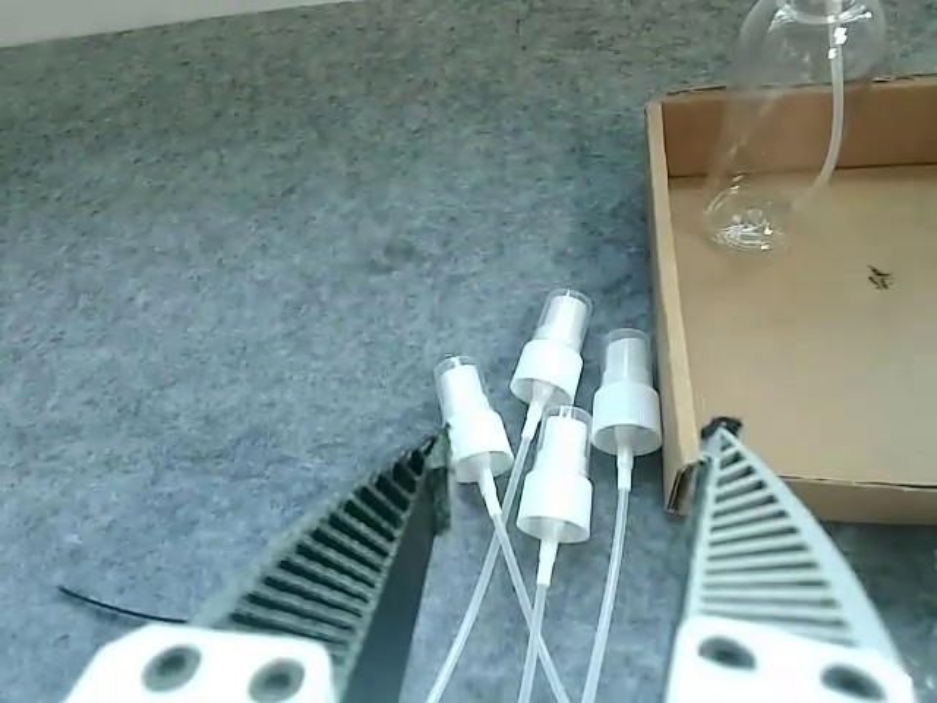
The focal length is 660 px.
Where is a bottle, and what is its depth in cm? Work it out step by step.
Position in the image: (769, 167)
Edges: (725, 105), (841, 133)
Apparent span = sqrt((841 - 725)**2 + (133 - 105)**2) = 119 px
Physical span ~ 4.0 cm
Depth = focal length * physical span / apparent span = 660 * 4.0 / 119 = 22.2 cm
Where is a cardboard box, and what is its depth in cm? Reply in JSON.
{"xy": [792, 343], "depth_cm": 23.7}
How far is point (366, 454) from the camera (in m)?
0.24
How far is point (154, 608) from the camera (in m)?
0.23
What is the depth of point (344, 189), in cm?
31.5
